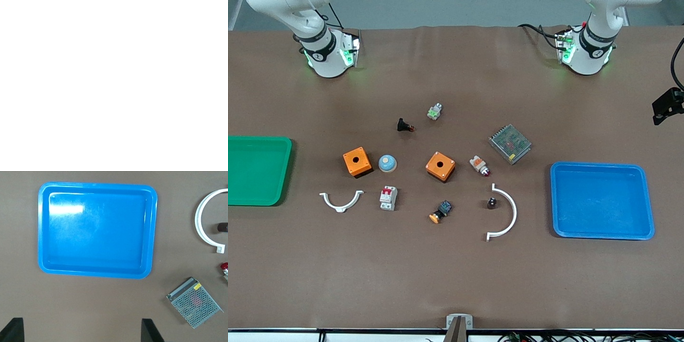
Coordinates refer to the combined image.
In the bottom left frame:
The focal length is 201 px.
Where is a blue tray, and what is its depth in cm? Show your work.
Location: (96, 230)
Edge pixels: (38, 226), (155, 233)
Size in pixels = √((155 - 38)² + (233 - 226)²) = 117 px
True size ≈ 33.5 cm
Distance = focal length × true size / size in pixels = 201 × 33.5 / 117 = 57.6 cm
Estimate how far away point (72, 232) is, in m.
0.605
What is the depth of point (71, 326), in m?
0.655
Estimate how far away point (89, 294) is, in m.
0.634
